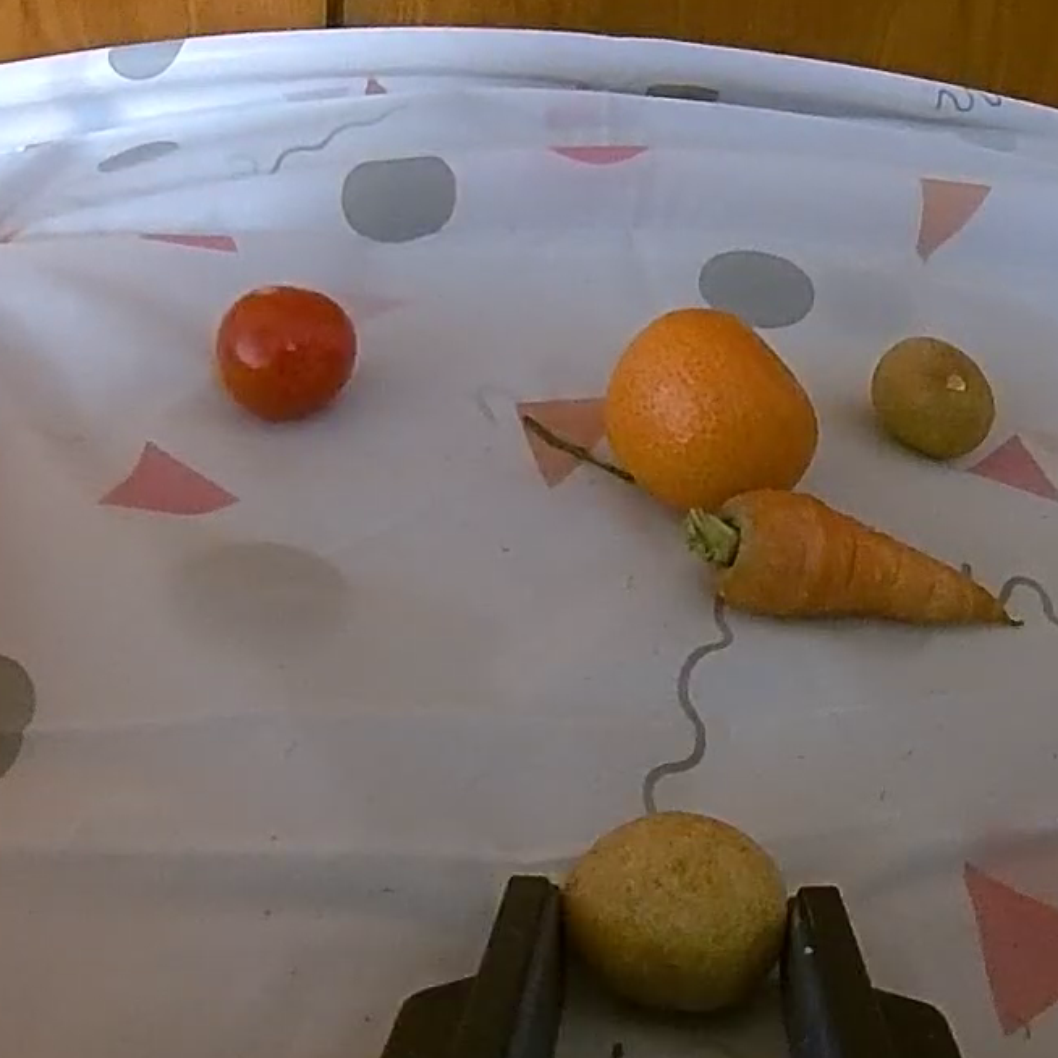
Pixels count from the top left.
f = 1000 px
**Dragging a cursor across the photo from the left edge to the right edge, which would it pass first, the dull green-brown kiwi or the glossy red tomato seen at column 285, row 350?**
the glossy red tomato

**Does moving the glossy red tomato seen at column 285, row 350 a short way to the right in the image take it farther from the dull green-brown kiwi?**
no

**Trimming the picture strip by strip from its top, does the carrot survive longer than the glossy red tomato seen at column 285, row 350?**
yes

